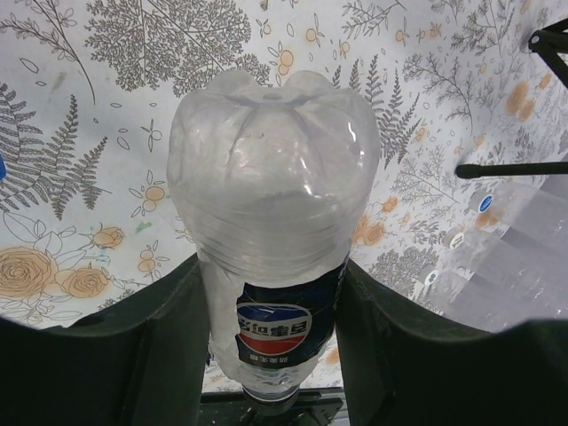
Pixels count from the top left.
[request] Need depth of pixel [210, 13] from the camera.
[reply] 206mm
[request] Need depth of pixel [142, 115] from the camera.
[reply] 214mm
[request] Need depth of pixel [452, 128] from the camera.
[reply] 377mm
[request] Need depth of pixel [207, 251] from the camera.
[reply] 113mm
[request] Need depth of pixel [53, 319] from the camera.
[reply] 249mm
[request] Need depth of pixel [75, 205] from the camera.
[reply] 219mm
